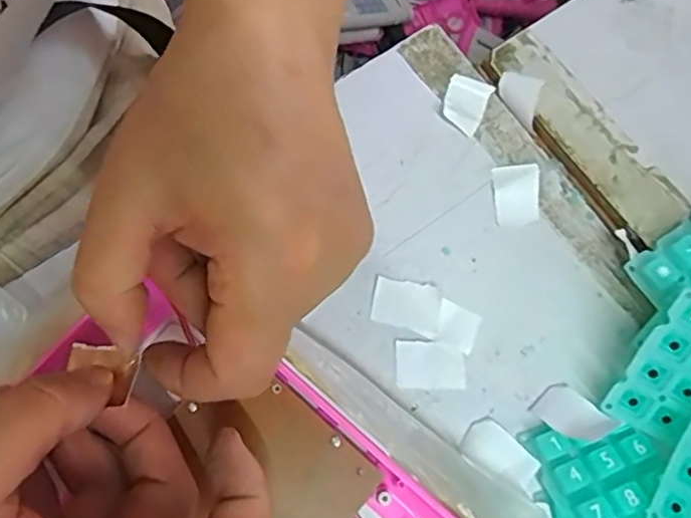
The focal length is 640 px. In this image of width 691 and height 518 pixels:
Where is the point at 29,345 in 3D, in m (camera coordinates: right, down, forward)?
(-0.122, 0.034, 0.236)

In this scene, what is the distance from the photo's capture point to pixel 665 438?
0.918 feet

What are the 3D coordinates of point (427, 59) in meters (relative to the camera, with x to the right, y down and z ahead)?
(0.040, -0.101, 0.326)

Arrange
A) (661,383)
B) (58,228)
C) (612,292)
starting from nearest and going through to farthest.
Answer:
(661,383) < (612,292) < (58,228)

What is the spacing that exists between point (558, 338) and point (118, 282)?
20.1 cm

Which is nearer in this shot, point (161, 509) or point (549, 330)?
point (161, 509)

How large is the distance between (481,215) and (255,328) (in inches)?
6.59

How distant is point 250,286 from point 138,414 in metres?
0.075

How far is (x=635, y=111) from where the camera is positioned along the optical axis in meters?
0.319

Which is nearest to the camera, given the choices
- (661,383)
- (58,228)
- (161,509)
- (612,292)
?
(161,509)

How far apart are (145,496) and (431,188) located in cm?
18.8

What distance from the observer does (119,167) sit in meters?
0.176

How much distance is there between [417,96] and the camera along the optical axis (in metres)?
0.322

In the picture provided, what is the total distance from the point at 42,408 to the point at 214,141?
9.0cm

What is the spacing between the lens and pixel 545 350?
0.297m

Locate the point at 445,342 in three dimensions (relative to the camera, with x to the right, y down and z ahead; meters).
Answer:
(0.043, 0.036, 0.289)

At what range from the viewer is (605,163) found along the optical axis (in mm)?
313

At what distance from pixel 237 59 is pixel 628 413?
0.214 meters

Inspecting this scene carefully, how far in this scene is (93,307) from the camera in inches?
7.25

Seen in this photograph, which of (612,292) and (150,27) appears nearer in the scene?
(612,292)

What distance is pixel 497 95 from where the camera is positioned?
1.063 feet

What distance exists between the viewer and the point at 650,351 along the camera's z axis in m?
0.272
